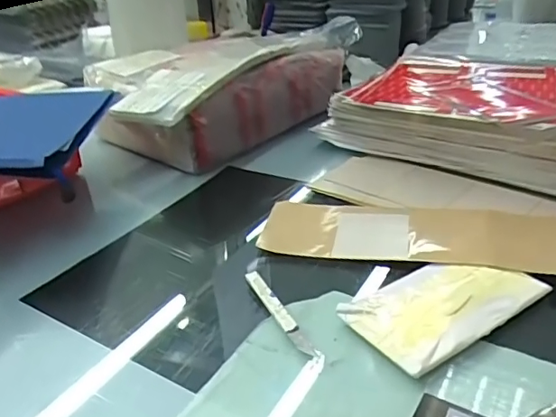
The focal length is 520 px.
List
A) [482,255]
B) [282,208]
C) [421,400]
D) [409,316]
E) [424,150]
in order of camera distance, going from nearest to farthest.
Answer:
[421,400], [409,316], [482,255], [282,208], [424,150]

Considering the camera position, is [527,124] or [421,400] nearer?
[421,400]

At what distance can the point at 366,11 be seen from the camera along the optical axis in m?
0.978

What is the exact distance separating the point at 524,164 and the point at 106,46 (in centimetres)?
77.4

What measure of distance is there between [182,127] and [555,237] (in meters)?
0.403

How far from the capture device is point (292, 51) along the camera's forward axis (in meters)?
0.748

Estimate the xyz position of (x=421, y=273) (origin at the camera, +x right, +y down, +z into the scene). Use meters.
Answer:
(0.117, 0.053, 0.426)

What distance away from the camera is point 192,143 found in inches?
24.19

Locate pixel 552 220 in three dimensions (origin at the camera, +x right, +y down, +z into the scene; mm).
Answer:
(261, 12, 496)

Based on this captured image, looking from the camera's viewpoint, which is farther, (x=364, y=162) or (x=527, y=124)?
(x=364, y=162)

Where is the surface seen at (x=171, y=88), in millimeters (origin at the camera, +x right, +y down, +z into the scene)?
(-120, -136, 593)

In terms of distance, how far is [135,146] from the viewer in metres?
0.695

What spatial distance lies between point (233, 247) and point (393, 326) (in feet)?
3.092

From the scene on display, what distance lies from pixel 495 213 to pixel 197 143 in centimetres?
33.6

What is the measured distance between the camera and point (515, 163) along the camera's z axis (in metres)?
0.540

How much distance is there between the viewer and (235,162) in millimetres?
655

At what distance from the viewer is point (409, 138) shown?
1.956ft

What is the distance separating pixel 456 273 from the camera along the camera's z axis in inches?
16.49

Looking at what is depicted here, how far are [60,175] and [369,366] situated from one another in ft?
1.031

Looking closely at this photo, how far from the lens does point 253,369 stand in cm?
36.0

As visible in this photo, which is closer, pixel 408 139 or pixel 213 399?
pixel 213 399

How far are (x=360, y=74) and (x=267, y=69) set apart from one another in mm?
298

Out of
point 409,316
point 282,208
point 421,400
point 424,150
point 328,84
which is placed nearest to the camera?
point 421,400
